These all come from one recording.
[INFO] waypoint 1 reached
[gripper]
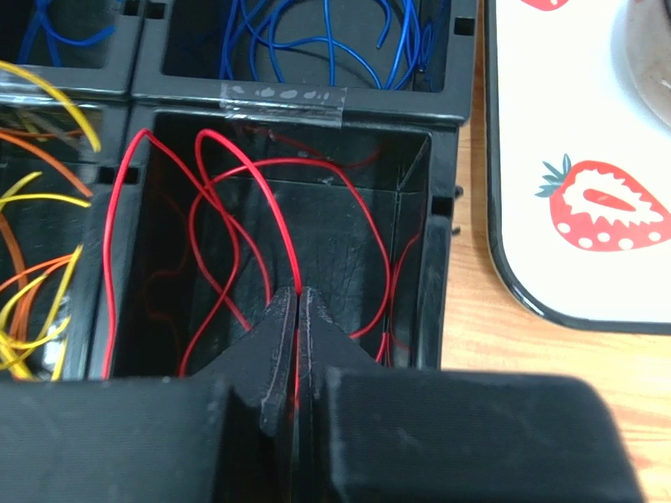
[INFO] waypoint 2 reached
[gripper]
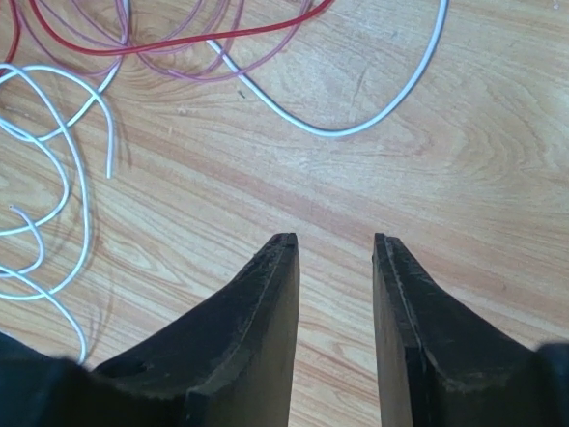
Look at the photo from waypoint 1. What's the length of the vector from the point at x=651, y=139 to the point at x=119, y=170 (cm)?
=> ~25.0 cm
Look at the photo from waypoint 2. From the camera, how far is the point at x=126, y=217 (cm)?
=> ~27.6 cm
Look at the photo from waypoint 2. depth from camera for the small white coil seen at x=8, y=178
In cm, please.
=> ~29.6 cm
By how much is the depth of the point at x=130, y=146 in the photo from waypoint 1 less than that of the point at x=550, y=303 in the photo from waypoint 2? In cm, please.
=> 6.0 cm
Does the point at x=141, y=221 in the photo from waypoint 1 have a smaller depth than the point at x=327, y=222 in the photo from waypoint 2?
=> yes
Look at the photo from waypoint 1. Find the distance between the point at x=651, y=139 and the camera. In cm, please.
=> ~23.7 cm
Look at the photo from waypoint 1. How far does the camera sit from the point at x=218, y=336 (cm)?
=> ~22.3 cm
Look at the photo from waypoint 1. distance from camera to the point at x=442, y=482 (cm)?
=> ~3.0 cm
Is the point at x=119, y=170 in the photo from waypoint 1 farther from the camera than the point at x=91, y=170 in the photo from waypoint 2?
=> no
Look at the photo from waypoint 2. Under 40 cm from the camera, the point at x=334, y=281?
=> yes
